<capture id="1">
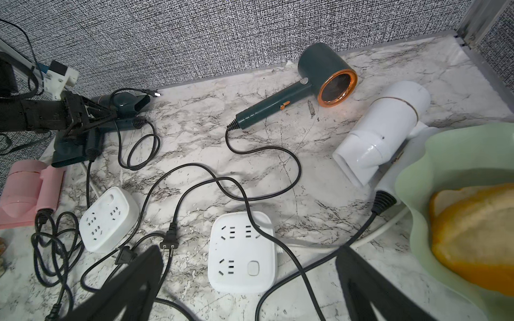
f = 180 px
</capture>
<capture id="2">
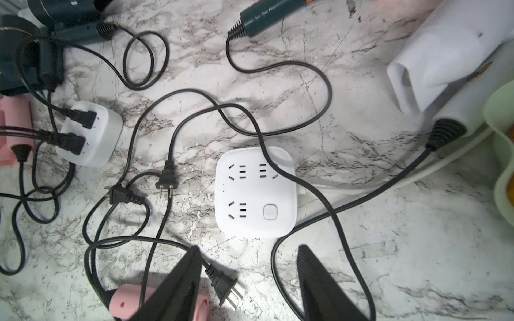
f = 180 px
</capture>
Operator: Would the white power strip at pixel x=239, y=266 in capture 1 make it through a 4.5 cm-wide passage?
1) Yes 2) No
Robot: 2
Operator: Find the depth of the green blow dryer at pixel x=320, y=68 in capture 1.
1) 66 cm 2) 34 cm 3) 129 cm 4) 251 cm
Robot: 2
